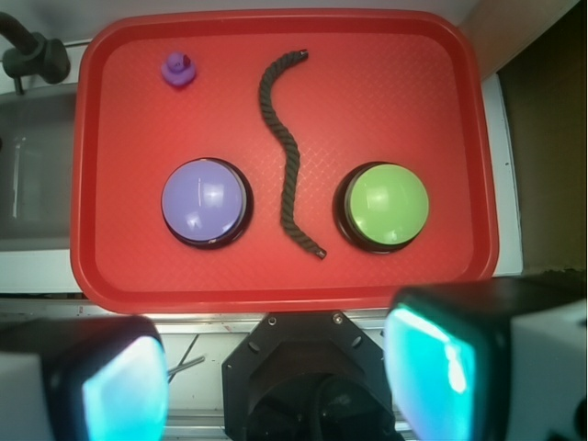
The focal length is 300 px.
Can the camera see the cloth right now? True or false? false
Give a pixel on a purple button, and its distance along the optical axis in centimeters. (x=203, y=201), 26.5 cm
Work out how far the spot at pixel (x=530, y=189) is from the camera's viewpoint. 29.2 cm
